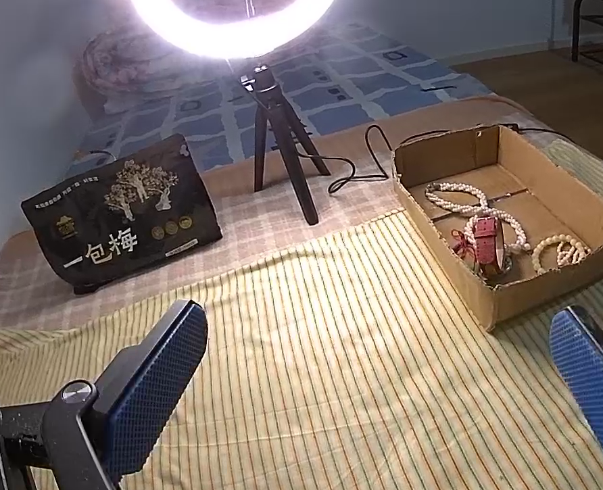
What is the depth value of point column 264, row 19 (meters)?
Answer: Approximately 0.425 meters.
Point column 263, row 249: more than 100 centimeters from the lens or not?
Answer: no
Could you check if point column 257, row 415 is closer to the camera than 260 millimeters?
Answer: no
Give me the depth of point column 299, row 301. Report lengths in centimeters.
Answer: Approximately 43.4 centimeters.
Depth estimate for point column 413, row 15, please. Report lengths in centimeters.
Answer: Estimated at 164.5 centimeters.
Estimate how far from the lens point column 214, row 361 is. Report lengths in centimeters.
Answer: I'd estimate 39.9 centimeters.
